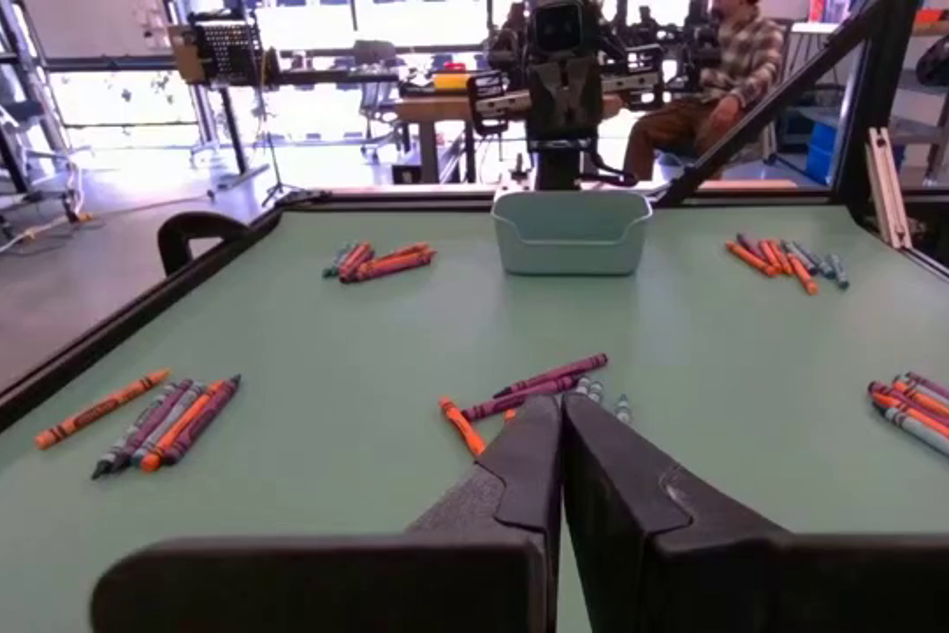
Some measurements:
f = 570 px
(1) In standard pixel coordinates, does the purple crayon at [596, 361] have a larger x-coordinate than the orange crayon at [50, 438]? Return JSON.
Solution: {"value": "yes"}
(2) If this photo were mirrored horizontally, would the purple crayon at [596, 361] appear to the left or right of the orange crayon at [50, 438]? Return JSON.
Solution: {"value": "left"}
